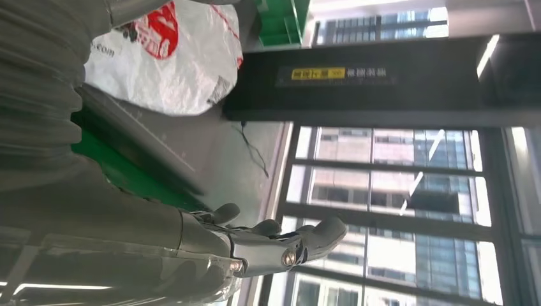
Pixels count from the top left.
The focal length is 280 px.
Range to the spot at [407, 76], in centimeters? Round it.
approx. 42 centimeters
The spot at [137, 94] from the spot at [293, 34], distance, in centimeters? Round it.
approx. 50 centimeters
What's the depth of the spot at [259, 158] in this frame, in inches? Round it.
approx. 30 inches
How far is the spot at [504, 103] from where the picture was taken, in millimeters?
approx. 363 millimeters
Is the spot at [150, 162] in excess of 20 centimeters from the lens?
yep
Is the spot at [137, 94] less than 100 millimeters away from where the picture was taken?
nope
